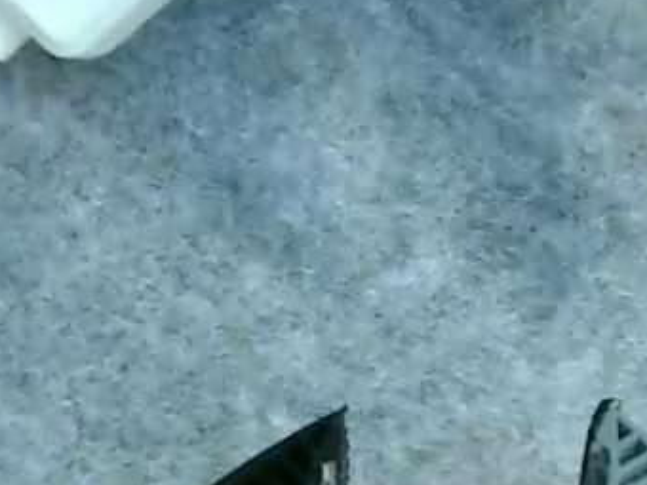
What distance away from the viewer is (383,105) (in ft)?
0.487

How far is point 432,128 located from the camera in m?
0.148

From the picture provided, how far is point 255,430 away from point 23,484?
0.043 meters

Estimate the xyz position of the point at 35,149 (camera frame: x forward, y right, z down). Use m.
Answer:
(0.152, -0.048, -0.015)

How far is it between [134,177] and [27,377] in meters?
0.041

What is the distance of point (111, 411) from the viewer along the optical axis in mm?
156

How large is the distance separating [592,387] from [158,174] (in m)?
0.086

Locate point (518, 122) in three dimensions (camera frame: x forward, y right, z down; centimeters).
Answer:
(14.8, 3.3, -2.0)

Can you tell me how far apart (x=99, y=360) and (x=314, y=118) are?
0.057 metres

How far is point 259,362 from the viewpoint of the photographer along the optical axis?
15.3 centimetres

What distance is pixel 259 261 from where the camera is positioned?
15.2cm

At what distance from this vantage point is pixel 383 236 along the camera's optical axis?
15.1 cm

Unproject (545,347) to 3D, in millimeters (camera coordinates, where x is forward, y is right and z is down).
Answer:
(152, 40, 19)

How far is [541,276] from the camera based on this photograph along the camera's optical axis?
150mm

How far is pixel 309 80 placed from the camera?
14.8 centimetres

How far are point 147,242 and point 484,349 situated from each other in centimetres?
6.2

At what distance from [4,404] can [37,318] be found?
17mm

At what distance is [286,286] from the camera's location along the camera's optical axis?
0.152m
